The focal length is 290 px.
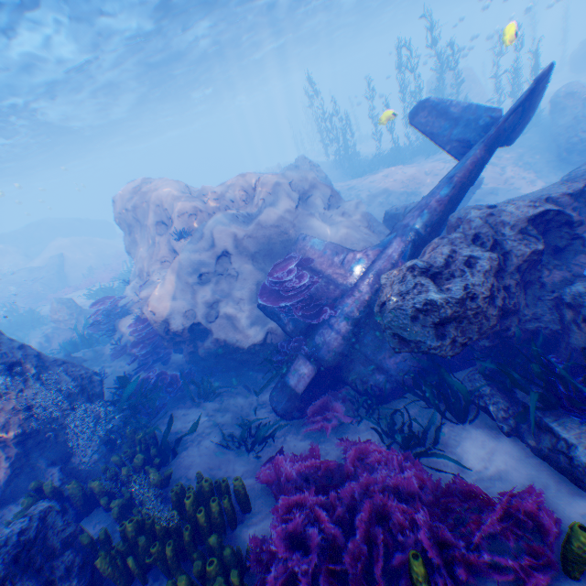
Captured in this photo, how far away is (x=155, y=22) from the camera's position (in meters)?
16.6

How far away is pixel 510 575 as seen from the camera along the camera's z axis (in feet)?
8.66

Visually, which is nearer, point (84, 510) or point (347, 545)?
point (347, 545)

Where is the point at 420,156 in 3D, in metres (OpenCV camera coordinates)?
(9.81, -10.51, 22.50)

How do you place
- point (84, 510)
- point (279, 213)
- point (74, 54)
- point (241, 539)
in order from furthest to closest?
1. point (74, 54)
2. point (279, 213)
3. point (84, 510)
4. point (241, 539)

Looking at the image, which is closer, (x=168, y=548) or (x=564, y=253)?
(x=168, y=548)

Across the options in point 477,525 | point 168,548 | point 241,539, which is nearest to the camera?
point 477,525

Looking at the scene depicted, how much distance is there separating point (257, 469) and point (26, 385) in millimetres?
4752

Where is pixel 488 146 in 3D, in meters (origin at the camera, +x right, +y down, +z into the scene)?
(4.70, -3.51, 7.04)

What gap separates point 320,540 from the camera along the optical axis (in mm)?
3543

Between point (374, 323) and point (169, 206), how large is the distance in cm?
950

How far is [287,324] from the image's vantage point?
800cm

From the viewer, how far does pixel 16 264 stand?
28797 millimetres

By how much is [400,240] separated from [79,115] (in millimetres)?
32990

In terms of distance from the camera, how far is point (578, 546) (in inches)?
97.6

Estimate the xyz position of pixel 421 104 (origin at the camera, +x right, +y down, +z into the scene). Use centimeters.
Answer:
(382, -558, 870)

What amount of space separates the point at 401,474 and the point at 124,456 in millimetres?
5922

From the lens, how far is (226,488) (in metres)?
4.66

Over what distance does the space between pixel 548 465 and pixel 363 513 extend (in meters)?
2.61

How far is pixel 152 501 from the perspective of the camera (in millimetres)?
5246

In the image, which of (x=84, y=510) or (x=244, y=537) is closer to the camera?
(x=244, y=537)

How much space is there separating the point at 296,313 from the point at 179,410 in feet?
13.8

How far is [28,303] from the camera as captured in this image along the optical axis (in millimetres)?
23375
